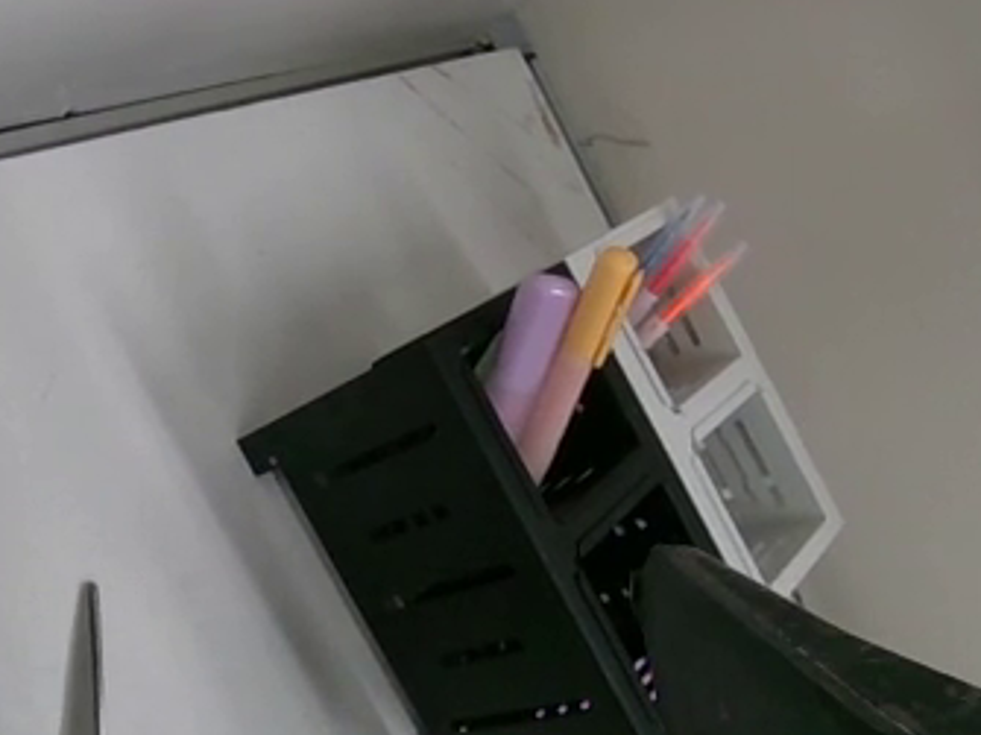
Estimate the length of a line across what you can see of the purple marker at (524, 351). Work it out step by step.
Actual span ≈ 5.8 cm
Edges: (498, 413), (556, 275)
Apparent span = √((556 - 498)² + (413 - 275)²) = 150 px
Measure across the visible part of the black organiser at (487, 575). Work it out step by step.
Actual span ≈ 14.9 cm
Edges: (377, 641), (675, 473)
Apparent span = √((675 - 377)² + (641 - 473)²) = 342 px
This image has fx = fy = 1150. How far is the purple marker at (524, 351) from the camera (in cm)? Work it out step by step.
Depth = focal length × actual span / apparent span = 1150 × 5.8 / 150 = 44.5 cm
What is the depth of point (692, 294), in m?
0.556
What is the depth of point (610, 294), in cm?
43.3
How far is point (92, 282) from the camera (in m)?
0.499
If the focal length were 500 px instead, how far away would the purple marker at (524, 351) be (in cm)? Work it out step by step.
Depth = focal length × actual span / apparent span = 500 × 5.8 / 150 = 19.3 cm
